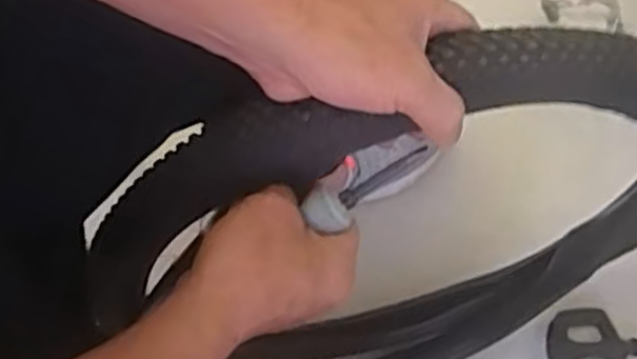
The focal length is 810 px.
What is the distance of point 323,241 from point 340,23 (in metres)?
0.13

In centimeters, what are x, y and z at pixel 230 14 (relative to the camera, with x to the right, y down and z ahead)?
(-4.5, -8.3, 40.6)

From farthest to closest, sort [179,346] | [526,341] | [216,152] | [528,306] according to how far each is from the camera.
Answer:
[526,341]
[528,306]
[216,152]
[179,346]

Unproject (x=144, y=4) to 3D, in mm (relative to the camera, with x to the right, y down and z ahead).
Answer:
(-88, -89, 408)

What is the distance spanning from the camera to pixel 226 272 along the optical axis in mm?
425

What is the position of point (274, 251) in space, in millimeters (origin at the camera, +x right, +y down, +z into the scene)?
(-24, 39, 441)

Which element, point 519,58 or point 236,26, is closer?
point 236,26

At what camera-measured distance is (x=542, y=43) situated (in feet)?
1.53

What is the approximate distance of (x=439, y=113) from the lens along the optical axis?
1.451 ft

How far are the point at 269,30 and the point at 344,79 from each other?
1.89 inches

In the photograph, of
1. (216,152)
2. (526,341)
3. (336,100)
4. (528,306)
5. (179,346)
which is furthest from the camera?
(526,341)

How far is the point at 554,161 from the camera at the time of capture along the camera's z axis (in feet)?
3.40

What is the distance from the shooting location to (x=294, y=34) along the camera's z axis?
0.41 meters

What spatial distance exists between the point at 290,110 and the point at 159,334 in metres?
0.15

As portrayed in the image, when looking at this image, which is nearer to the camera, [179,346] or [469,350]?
[179,346]

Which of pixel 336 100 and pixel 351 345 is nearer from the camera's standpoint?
pixel 336 100

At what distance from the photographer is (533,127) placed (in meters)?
1.08

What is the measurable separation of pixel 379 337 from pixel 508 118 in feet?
1.19

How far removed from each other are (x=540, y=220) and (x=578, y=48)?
527 mm

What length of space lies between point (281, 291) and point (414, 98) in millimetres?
126

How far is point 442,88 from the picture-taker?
443mm

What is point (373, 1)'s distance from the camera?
0.43 meters

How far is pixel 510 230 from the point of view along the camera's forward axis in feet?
3.20
